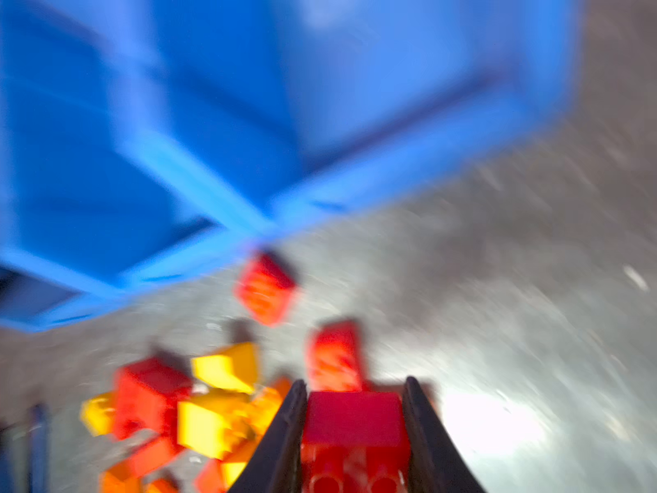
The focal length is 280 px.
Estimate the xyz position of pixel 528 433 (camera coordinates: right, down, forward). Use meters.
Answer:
(0.111, 0.096, 0.147)

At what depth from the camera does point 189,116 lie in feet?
0.448

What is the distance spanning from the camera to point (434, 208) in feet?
0.556

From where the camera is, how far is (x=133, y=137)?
0.124 metres

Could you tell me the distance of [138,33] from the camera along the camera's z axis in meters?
0.125

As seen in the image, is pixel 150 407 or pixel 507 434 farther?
pixel 150 407

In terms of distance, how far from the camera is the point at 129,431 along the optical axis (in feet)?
0.952

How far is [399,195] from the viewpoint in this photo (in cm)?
18.0

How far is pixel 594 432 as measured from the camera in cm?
13.3

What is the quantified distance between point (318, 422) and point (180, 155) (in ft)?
0.382

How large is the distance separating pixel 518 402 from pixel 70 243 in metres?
0.311

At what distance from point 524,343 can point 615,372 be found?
0.040 metres

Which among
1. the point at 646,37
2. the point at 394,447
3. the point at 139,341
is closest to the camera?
the point at 394,447

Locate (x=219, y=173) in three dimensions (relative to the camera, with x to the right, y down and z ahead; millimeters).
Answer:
(-54, -34, 142)

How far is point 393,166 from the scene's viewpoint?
126mm

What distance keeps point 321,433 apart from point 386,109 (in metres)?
0.172

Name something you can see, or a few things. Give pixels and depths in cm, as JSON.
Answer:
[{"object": "red brick", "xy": [353, 418], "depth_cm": 8.2}]

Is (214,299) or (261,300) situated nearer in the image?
(261,300)
